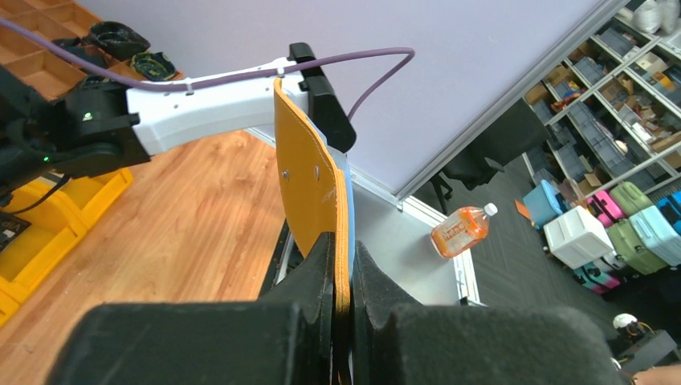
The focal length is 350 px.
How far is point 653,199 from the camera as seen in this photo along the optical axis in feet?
11.720

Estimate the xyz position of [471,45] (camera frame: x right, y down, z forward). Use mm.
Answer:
(278, -335, 764)

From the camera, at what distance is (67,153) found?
31.4cm

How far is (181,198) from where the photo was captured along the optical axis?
25.83 inches

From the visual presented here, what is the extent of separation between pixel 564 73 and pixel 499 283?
407.5cm

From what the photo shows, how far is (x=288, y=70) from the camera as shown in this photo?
0.378 metres

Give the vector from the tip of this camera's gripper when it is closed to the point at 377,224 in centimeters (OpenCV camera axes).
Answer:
(8.3, 5.7, 79.3)

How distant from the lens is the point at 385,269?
33.65 inches

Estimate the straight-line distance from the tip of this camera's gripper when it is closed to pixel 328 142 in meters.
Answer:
0.293

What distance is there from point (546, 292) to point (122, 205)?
3.388 meters

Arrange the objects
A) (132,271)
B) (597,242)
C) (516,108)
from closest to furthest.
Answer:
(132,271), (516,108), (597,242)

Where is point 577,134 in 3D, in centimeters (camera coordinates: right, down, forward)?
(306.1, -81.9, 454.6)

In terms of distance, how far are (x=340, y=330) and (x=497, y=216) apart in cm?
364.2

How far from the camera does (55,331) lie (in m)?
0.440

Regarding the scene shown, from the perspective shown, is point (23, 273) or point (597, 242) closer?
point (23, 273)

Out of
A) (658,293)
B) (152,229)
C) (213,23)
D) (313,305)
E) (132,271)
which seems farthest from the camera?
(658,293)

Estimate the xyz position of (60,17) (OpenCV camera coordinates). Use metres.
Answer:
(-0.593, -0.371, 0.711)

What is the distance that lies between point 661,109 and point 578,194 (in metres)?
1.254

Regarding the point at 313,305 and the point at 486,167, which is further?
the point at 486,167

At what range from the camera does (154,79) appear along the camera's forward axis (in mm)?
733

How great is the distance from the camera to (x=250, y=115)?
1.242 feet

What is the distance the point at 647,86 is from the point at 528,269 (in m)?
2.741

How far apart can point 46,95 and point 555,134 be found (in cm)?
542.6

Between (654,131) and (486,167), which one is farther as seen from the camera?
(654,131)

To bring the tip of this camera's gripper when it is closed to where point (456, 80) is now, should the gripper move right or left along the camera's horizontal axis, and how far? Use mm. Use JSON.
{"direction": "right", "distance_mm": 262}

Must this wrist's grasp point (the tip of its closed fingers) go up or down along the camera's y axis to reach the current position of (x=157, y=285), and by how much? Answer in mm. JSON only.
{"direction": "down", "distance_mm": 122}

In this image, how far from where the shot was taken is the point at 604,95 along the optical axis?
438.4 cm
